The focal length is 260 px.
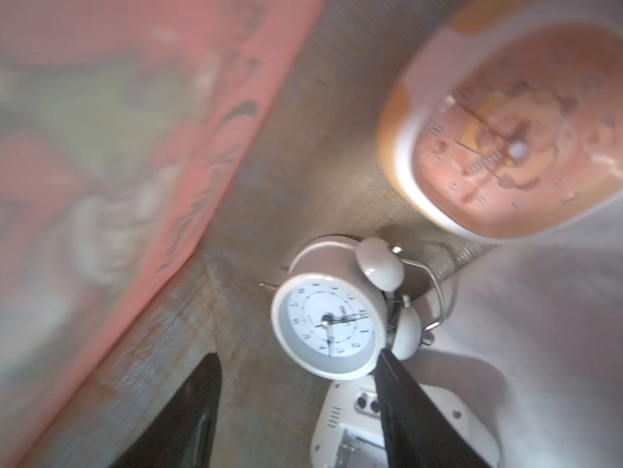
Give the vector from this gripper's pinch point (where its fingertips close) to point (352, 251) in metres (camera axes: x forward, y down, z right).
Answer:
(0.085, -0.038, 0.030)

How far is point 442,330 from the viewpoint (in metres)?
0.178

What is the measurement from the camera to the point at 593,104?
0.104m

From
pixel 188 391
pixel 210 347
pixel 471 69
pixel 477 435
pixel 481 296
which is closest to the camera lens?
pixel 188 391

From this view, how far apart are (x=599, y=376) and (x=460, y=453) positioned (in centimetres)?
11.0

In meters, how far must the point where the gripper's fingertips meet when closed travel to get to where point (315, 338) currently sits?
0.102

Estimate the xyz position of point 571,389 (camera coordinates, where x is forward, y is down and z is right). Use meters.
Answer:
(0.128, 0.064, 0.114)

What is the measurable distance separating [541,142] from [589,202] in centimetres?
3.3

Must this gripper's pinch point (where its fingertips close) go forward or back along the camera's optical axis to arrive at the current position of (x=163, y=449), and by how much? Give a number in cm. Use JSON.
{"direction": "back", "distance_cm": 3.8}

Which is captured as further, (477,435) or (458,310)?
(458,310)

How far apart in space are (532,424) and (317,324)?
115 mm

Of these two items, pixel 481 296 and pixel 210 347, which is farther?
pixel 210 347

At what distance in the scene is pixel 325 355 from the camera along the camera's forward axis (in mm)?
198

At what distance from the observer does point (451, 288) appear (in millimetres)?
184

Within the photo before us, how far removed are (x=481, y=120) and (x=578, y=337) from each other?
0.104 metres

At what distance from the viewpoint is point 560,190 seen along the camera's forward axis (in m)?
0.120

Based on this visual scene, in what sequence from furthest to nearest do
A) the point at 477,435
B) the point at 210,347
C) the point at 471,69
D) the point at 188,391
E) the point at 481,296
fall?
the point at 210,347, the point at 481,296, the point at 477,435, the point at 471,69, the point at 188,391

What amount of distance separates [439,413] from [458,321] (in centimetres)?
11.7

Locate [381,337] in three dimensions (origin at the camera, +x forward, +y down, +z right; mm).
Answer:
(168, 59, 42)

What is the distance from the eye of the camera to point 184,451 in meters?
0.070

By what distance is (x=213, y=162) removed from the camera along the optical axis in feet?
0.458

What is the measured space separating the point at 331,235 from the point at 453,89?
0.112 meters

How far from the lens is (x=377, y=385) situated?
100 mm

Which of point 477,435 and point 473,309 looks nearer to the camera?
point 477,435

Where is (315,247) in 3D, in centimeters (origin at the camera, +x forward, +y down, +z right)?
(19.0, 0.9, 0.2)

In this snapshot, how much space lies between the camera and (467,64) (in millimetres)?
104

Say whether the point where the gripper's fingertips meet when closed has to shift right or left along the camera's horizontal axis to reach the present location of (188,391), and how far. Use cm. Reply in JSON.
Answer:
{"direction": "left", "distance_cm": 3.2}
